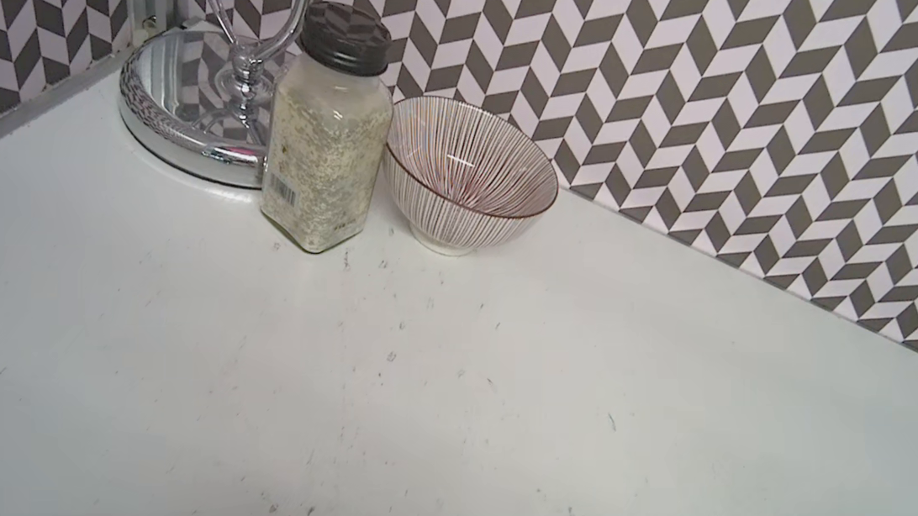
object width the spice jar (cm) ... 5.8
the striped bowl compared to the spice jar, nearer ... spice jar
